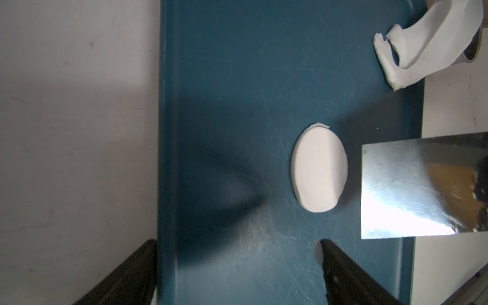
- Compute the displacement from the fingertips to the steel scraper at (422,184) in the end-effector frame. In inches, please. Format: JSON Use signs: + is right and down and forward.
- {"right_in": 4.9, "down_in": -0.6, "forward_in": 1.3}
